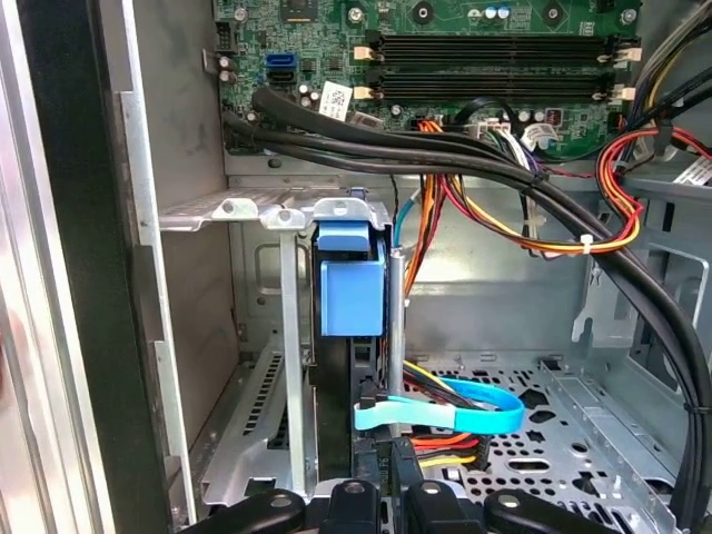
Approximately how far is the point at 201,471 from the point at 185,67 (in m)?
0.192

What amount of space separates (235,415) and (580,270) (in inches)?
9.76

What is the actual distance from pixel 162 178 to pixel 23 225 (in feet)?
0.241

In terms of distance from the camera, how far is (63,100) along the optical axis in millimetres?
117

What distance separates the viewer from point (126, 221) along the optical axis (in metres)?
0.129

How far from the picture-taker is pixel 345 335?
154 mm

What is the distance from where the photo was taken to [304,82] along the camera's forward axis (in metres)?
0.258

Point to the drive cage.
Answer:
(284, 335)

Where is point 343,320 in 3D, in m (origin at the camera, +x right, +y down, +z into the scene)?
(-0.004, 0.017, 0.153)

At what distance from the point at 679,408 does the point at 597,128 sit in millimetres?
166

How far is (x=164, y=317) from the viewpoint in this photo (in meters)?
0.142

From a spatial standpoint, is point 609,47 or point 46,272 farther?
point 609,47

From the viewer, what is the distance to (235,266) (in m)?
0.304

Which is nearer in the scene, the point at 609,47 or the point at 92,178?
the point at 92,178

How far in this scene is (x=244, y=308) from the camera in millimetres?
311

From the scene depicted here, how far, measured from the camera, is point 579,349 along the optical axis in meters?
0.320

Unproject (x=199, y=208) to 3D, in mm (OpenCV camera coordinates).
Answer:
(-64, -26, 178)

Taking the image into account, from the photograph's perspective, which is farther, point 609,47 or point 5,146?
point 609,47
